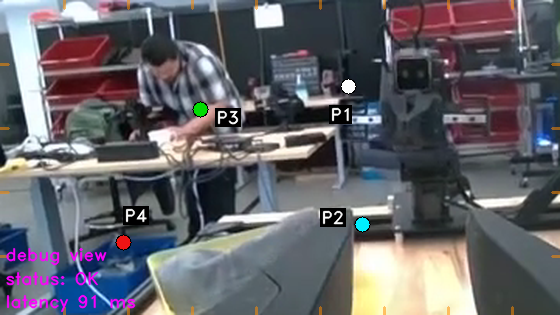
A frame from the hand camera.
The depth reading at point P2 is 0.81 metres.
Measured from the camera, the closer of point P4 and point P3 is point P3.
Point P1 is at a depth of 4.87 metres.
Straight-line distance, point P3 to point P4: 1.05 metres.
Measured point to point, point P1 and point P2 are 4.18 metres apart.
